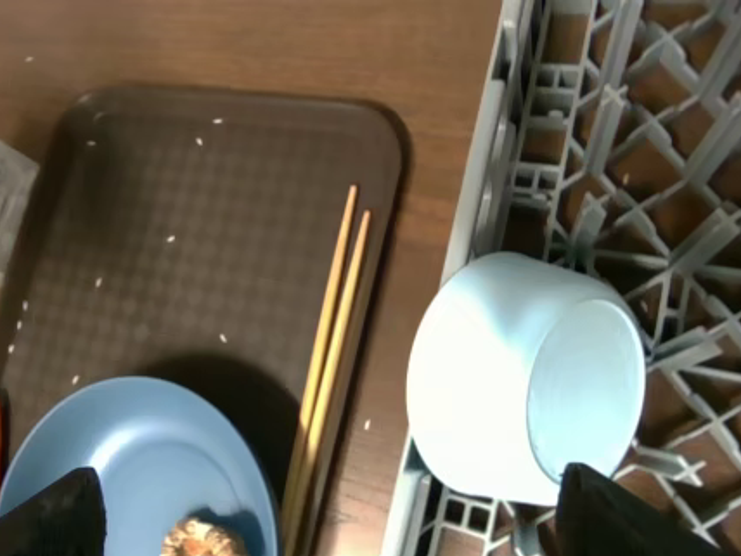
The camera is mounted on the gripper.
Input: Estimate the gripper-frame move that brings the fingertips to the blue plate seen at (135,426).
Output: Measured from the fingertips in gripper coordinates, the blue plate seen at (135,426) lies 14 centimetres to the left, 16 centimetres down and 24 centimetres forward.
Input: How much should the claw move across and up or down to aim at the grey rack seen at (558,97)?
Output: 13 centimetres to the right and 5 centimetres up, then it's aligned.
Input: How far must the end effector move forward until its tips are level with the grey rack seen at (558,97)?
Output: Looks like 30 centimetres.
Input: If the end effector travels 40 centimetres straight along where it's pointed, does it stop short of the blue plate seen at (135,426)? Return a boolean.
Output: false
